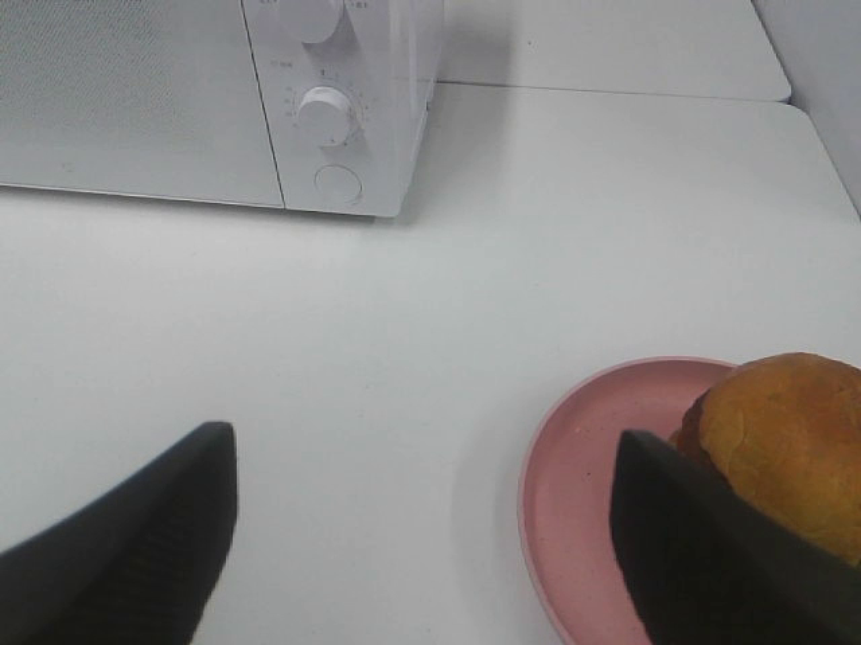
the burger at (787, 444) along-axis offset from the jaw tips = 12 cm
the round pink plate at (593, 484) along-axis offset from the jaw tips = 21 cm
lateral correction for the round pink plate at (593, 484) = right
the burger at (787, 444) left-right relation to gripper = right
